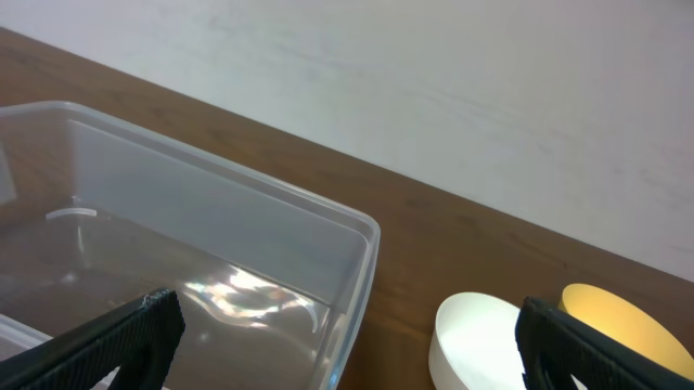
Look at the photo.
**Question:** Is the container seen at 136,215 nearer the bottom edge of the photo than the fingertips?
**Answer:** no

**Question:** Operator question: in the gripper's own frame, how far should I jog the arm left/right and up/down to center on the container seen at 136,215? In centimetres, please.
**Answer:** left by 20.8 centimetres, then down by 9.2 centimetres

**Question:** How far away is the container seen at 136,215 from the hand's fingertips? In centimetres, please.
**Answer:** 32.6 centimetres

